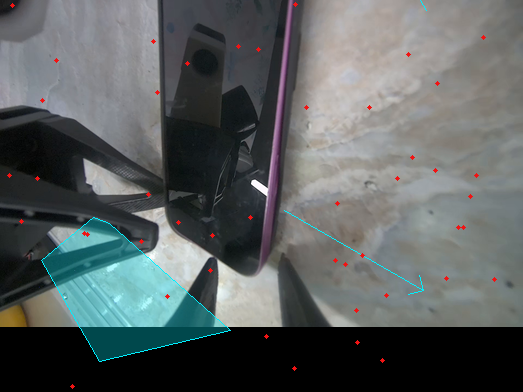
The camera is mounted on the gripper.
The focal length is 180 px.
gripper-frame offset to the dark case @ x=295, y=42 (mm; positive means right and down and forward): [21, -95, 24]
